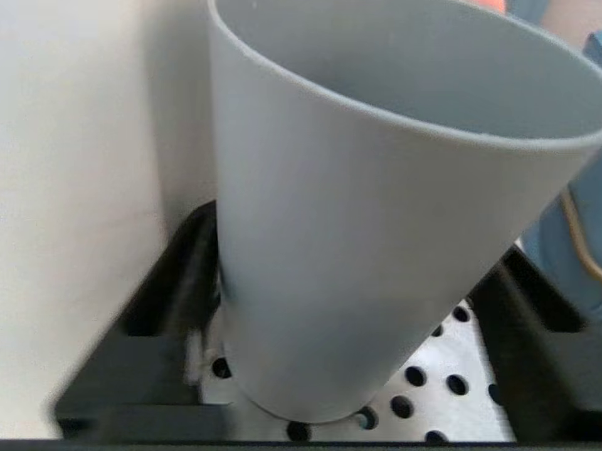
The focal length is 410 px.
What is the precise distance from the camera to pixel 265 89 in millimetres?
52

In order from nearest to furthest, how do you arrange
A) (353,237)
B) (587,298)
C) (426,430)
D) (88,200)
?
(353,237)
(88,200)
(426,430)
(587,298)

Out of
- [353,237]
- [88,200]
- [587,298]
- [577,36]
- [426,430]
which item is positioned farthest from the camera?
[577,36]

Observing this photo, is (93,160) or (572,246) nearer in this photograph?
(93,160)

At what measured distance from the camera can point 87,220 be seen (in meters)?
0.087

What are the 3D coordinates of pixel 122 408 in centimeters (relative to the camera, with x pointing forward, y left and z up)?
(6.2, 2.7, -2.8)

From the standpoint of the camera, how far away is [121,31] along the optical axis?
70mm

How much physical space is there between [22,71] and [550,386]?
0.331 feet

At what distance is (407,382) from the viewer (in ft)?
0.482

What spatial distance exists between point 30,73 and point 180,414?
2.32 inches

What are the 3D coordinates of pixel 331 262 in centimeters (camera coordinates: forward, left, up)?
(6.6, -0.5, -0.6)

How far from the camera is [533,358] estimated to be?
0.074 meters

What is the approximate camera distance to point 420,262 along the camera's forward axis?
6.4cm

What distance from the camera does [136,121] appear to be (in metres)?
0.080

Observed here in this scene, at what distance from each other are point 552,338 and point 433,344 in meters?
0.086

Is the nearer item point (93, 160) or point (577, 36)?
point (93, 160)

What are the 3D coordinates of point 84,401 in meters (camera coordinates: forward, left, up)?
(0.063, 0.034, -0.028)

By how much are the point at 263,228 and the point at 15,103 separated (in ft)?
0.149

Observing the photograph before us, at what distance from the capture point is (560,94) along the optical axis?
0.078 meters

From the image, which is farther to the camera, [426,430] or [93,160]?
[426,430]

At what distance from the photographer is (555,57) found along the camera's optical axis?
0.080 metres

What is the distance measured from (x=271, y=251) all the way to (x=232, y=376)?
0.078 metres
